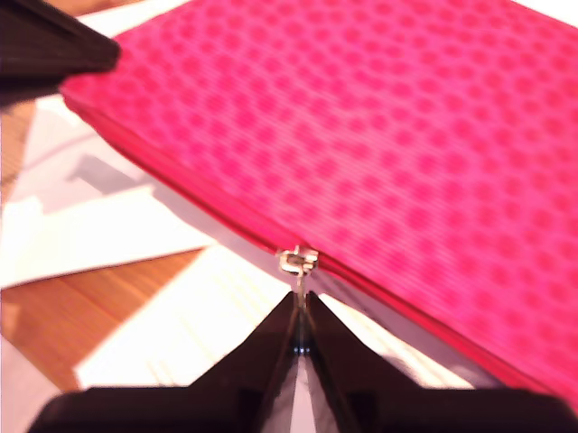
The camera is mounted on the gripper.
[request] Give me the depth of the bag at (x=388, y=135). Give it in cm.
[reply] 14.1 cm
[request] Give me the depth of the spot at pixel (x=293, y=323). Give it in cm.
[reply] 10.9 cm
[request] Give me the depth of the spot at pixel (x=275, y=115). Give it in cm.
[reply] 14.3 cm
[request] Give me the depth of the spot at pixel (x=144, y=96). Give it in cm.
[reply] 14.3 cm
